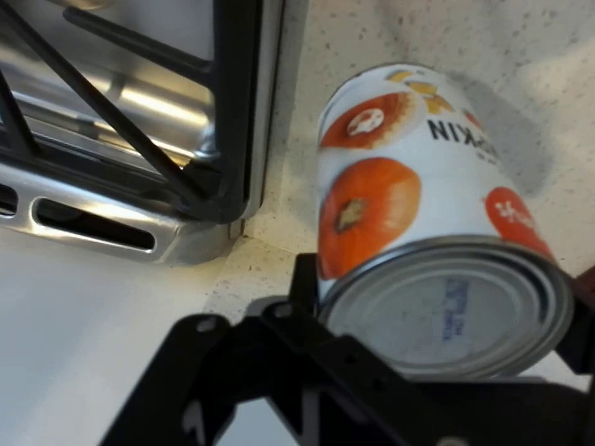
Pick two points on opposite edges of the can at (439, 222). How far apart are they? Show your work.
Real span ≈ 6.7 cm
Endpoints: (319, 290), (511, 182)
Apparent span = √((511 − 319)² + (290 − 182)²) = 220 px
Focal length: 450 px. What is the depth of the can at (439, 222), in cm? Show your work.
Distance from the camera = focal length × real span / apparent span = 450 × 6.7 / 220 = 13.7 cm
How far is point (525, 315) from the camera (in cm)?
13.4
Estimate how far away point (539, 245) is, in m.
0.121
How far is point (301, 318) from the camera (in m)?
0.115
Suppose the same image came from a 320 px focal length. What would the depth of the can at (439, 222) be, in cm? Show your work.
Distance from the camera = focal length × real span / apparent span = 320 × 6.7 / 220 = 9.7 cm
